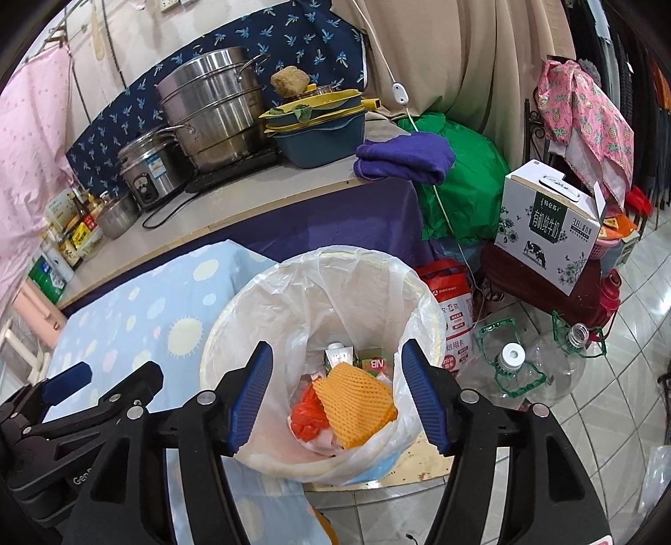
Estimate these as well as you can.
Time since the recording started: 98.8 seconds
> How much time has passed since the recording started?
98.8 seconds have passed since the recording started.
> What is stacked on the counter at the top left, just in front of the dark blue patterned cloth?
It is a tall, multi-tiered metal steamer pot.
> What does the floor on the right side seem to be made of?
The floor seems to be made of light-coloured glossy tiles.
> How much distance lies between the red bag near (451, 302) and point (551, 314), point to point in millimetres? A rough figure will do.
326 mm.
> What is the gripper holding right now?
Nothing, it's empty
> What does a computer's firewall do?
A firewall monitors network traffic and blocks connections that its rules do not allow.
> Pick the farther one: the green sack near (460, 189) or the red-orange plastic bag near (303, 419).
The green sack.
